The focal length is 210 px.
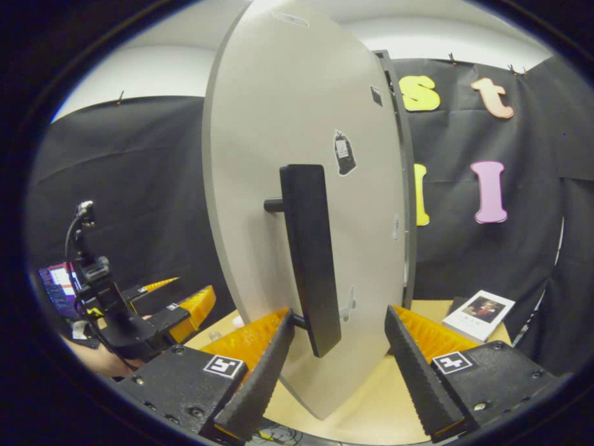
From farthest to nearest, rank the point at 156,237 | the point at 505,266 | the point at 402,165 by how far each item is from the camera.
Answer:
1. the point at 156,237
2. the point at 505,266
3. the point at 402,165

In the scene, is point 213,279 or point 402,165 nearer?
point 402,165

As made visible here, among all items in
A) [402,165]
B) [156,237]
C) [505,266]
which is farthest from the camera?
[156,237]

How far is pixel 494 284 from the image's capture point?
637mm

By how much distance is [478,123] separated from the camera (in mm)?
581

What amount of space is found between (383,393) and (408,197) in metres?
0.579

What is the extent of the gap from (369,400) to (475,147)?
1117 millimetres

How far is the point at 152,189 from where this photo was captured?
0.989 m

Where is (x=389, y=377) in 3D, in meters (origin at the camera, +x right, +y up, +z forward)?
(0.253, -0.501, 0.416)

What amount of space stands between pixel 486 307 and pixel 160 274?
4.956 ft

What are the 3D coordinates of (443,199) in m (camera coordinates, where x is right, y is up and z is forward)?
(0.601, 0.131, 0.735)

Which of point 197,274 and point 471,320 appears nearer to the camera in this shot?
point 471,320

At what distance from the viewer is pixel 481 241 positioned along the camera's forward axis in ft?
2.179

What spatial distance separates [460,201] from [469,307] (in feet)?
1.606

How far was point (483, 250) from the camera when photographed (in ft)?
2.168

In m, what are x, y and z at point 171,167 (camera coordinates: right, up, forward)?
(-0.695, 0.359, 0.988)

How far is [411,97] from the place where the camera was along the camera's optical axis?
2.342ft

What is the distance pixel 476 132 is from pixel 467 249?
59.8cm

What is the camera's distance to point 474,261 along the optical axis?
2.259ft

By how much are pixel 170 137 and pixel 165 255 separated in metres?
0.746

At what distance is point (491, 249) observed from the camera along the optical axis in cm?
63.9

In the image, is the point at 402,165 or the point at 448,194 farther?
the point at 448,194

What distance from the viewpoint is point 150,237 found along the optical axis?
3.226 feet
